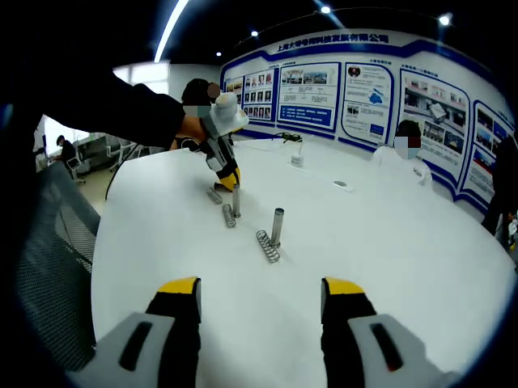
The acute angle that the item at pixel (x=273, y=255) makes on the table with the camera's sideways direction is 72 deg.
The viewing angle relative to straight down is 63 deg.
